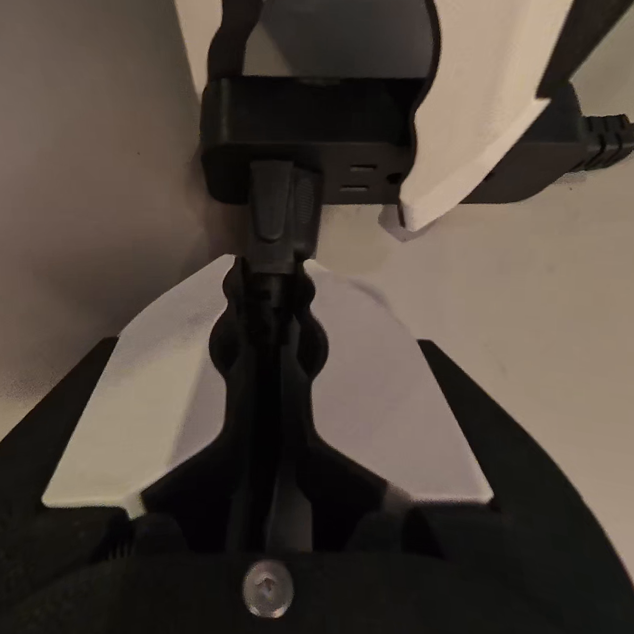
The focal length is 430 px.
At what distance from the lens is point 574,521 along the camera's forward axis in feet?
0.219

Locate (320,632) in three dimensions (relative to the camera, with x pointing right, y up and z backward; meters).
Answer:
(0.000, -0.034, -0.049)

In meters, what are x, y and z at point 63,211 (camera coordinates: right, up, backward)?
(-0.091, 0.038, -0.143)

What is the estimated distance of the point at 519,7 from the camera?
0.265 ft

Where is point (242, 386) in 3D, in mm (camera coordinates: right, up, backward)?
(-23, -20, -128)

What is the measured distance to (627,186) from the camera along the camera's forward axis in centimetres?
17.6

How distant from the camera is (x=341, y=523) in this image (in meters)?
0.137

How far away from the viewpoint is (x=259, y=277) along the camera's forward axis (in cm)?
12.4

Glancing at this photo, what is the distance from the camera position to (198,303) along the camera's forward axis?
0.105 metres

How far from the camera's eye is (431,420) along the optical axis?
3.15 inches

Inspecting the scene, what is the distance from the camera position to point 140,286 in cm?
14.2

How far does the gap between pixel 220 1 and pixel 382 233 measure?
8.9 cm

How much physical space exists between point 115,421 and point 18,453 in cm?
1.5

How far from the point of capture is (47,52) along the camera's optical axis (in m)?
0.152
